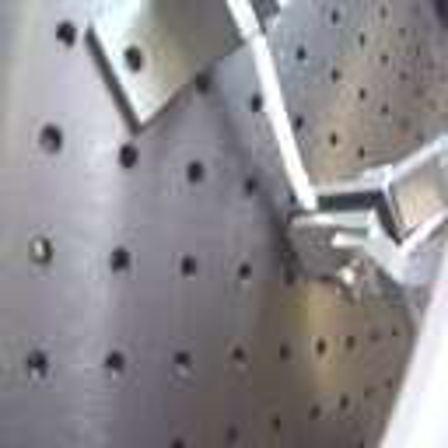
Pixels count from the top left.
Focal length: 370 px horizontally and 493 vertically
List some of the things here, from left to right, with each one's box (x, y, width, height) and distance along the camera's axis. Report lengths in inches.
- metal plate: [0, 0, 448, 448], 4.8 in
- silver metal bracket: [91, 0, 199, 126], 4.5 in
- white rod: [248, 32, 70, 178], 5.3 in

